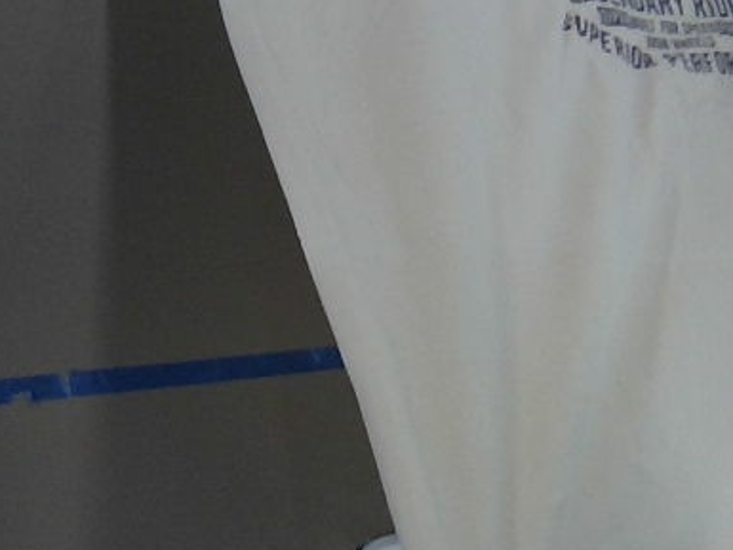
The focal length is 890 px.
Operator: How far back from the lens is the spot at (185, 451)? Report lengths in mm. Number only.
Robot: 356
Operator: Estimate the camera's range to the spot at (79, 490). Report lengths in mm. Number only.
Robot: 348
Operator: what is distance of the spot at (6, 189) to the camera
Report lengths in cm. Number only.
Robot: 34.8
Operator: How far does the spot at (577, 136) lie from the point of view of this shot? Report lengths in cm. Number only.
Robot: 33.9
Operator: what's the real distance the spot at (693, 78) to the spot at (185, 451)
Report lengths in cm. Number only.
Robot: 26.5
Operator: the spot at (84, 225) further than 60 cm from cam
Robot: no
